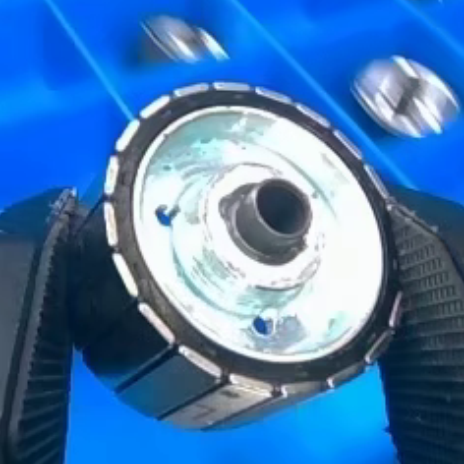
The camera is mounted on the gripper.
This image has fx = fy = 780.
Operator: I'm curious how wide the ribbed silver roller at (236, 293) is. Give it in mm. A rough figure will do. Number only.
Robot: 36
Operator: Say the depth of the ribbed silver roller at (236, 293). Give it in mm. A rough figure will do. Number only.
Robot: 83
